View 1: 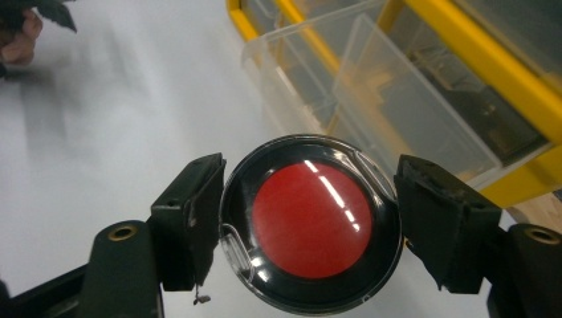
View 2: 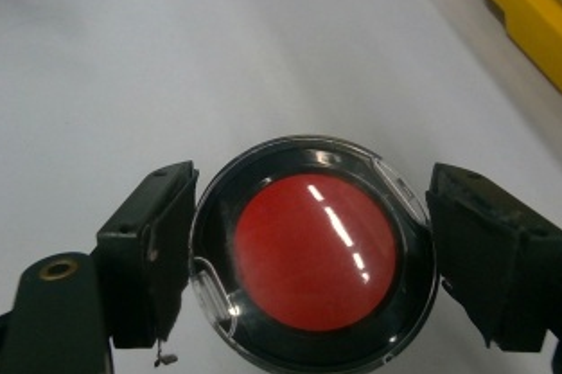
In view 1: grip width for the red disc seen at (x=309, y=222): 3.4 centimetres
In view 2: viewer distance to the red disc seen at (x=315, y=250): 8.1 centimetres
